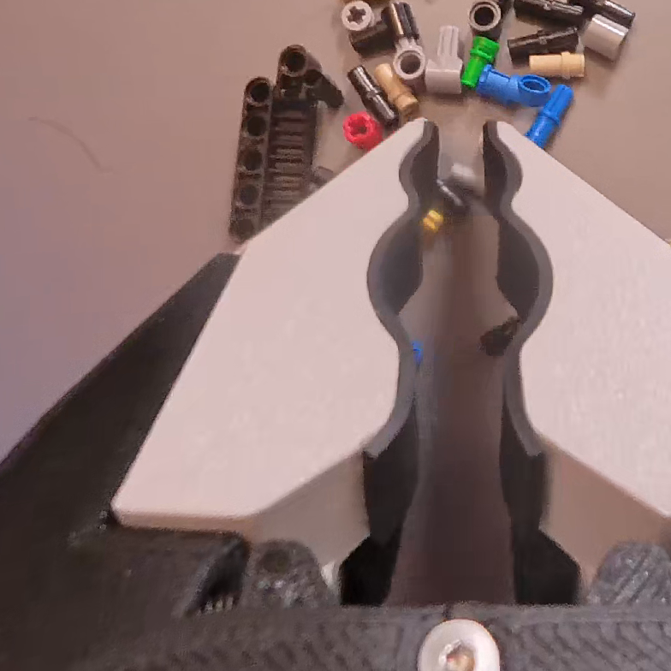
Query: From the camera's point of view, is pixel x=11, y=509 more than 17 centimetres away? Yes or no?
Result: no
Query: Which is nearer to the camera, would you say: pixel x=44, y=101 or pixel x=648, y=50? Answer in a sentence.
Result: Between pixel x=44, y=101 and pixel x=648, y=50, the one more in the foreground is pixel x=648, y=50.
Query: Range to pixel x=32, y=96? Use centimetres. Answer in a sentence.
Result: The z-distance from the camera to pixel x=32, y=96 is 18.6 centimetres.
Query: What distance is there between pixel x=648, y=50 and pixel x=11, y=509? Use centimetres. Answer in a sentence.
Result: Measured point to point, pixel x=648, y=50 and pixel x=11, y=509 are 14.0 centimetres apart.
Query: Which of these is closer to the viewer: pixel x=328, y=222 or pixel x=402, y=566? Answer in a sentence.
Result: Between pixel x=328, y=222 and pixel x=402, y=566, the one more in the foreground is pixel x=328, y=222.
Query: Distance of pixel x=115, y=207 from the lens? Use centimetres. Answer in a sentence.
Result: Pixel x=115, y=207 sits 18.0 centimetres from the camera.
